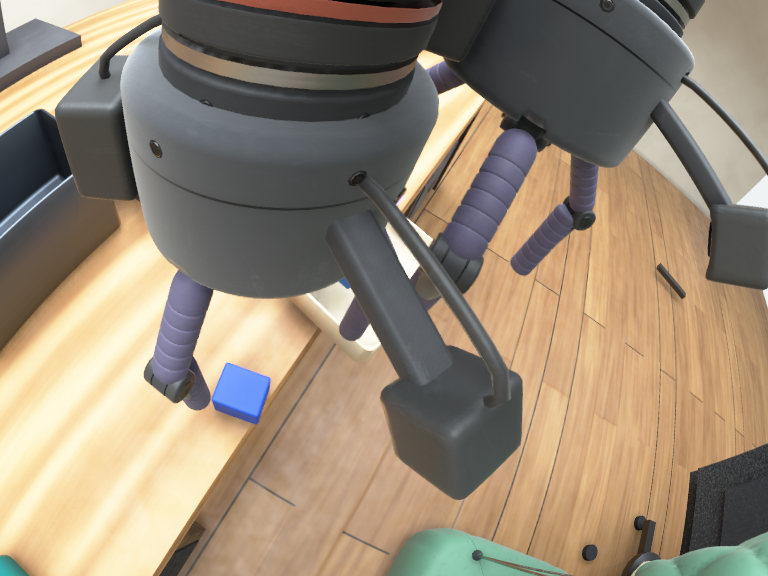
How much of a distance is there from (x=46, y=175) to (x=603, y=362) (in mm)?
1806

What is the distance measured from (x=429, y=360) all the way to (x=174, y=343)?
8.2 cm

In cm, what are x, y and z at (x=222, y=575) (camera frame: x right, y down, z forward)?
(-39.4, 70.1, 72.4)

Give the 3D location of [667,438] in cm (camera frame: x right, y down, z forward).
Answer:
(128.2, 68.0, 136.7)

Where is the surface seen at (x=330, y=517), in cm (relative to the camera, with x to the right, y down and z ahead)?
(-13.8, 59.2, 89.2)

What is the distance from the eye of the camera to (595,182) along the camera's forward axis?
0.164 m

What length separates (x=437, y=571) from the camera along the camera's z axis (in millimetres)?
716

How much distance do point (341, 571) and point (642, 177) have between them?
3.461 metres

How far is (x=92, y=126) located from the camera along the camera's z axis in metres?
0.076

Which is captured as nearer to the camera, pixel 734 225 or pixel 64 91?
pixel 734 225

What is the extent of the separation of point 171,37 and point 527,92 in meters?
0.093

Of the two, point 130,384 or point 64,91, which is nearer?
point 130,384

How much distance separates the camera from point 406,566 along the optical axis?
0.770 meters

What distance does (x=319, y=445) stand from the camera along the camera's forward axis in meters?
0.989

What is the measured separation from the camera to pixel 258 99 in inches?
2.50

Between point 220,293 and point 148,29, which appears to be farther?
point 220,293

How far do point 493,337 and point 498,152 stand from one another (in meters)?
1.319

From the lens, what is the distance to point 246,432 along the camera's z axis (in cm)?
28.9

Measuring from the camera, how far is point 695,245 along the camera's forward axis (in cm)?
251.8

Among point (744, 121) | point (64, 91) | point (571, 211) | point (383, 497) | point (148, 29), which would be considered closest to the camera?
point (148, 29)

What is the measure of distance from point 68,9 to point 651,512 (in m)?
3.637

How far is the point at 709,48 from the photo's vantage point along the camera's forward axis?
6.738 feet

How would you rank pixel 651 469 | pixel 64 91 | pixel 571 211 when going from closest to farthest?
pixel 571 211
pixel 64 91
pixel 651 469
